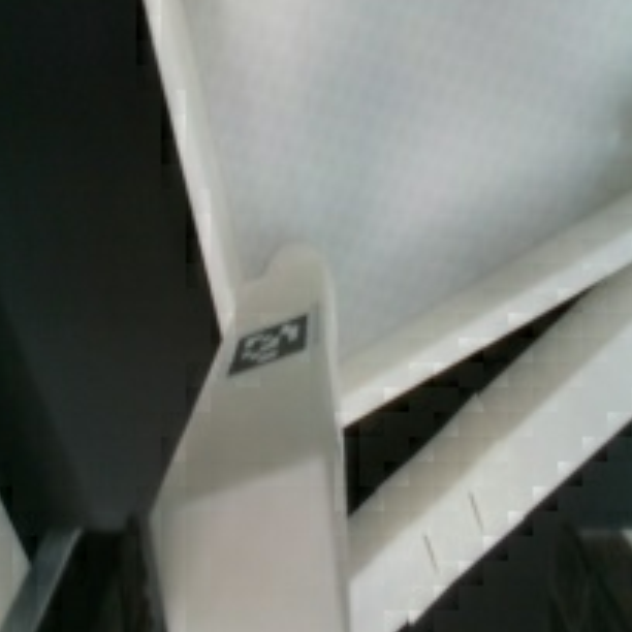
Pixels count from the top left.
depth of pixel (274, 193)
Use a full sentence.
Pixel (274, 193) is at a depth of 20.5 cm.

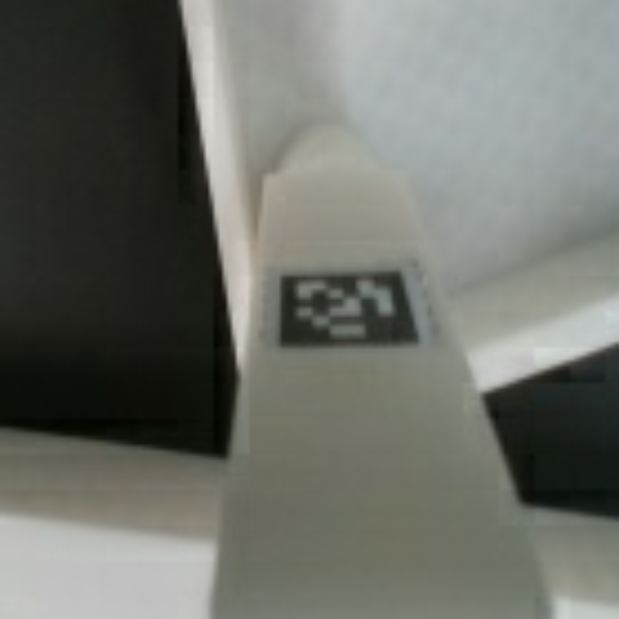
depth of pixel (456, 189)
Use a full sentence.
Pixel (456, 189) is at a depth of 19.7 cm.

